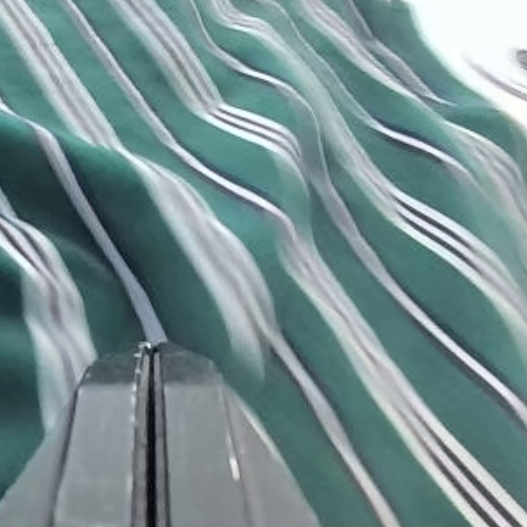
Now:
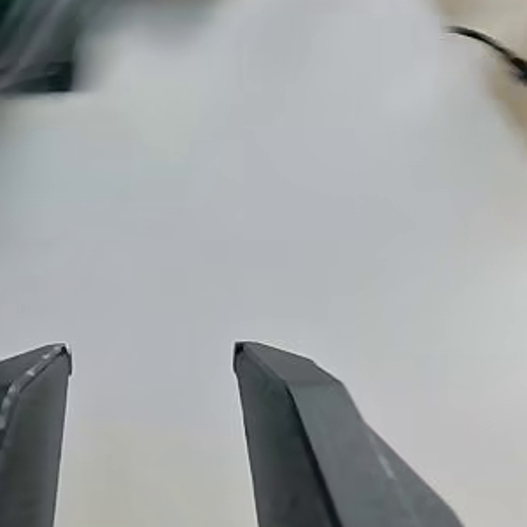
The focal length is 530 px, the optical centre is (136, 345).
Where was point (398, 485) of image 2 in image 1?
on the gripper
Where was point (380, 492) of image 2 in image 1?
on the gripper
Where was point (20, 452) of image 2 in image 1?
on the gripper
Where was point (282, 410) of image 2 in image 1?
on the gripper
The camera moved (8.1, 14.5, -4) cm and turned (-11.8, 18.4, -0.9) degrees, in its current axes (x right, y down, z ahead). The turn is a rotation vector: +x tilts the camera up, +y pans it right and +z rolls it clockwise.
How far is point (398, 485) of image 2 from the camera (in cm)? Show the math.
Same point in image 1: it moves with the camera, so can't triangulate
Depth ≈ 5.9 cm
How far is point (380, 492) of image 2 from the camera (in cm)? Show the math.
Same point in image 1: it moves with the camera, so can't triangulate
Depth ≈ 5.8 cm
